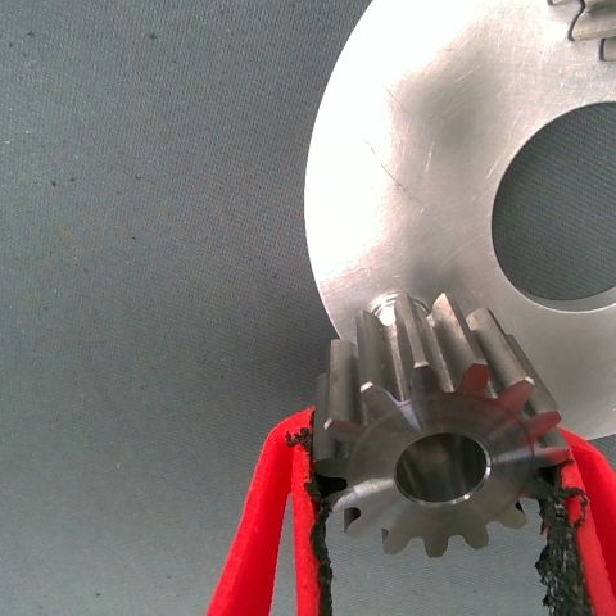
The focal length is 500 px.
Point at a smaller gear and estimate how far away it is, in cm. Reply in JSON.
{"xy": [435, 426], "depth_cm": 7.7}
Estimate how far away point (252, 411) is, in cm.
14.7
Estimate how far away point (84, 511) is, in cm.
15.9
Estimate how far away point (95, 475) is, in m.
0.153
